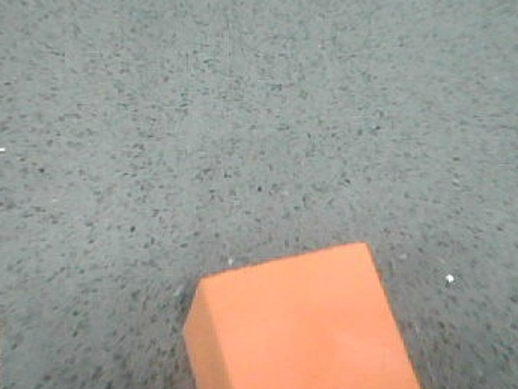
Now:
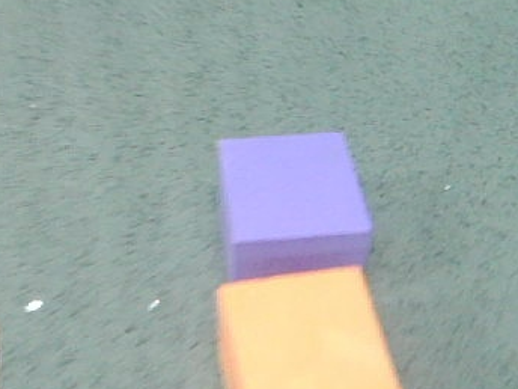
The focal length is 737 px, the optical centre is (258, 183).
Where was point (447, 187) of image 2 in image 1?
out of view
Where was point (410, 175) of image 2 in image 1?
out of view
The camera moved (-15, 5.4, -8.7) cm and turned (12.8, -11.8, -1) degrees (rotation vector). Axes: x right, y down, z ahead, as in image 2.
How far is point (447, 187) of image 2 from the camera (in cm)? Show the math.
Same point in image 1: out of view, so can't triangulate
Estimated depth ≈ 40.8 cm
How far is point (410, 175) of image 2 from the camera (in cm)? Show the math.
Same point in image 1: out of view, so can't triangulate
Estimated depth ≈ 41.3 cm
